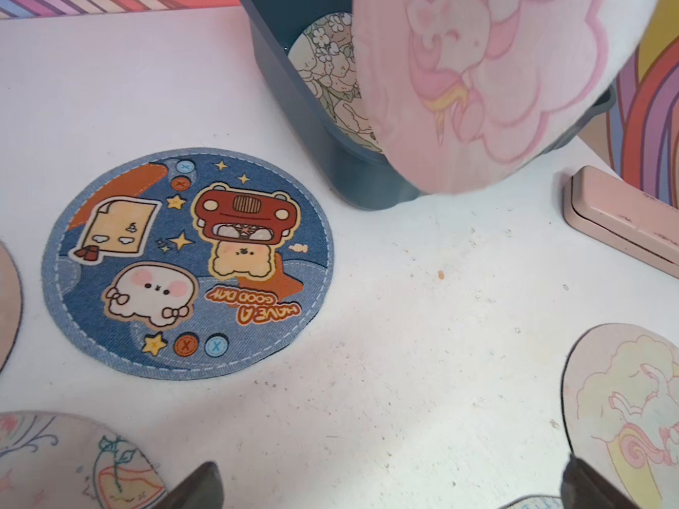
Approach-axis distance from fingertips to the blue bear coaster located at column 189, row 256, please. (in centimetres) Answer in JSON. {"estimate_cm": 16.1}
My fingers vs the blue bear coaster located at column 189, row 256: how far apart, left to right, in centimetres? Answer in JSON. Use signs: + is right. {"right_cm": -13.8}
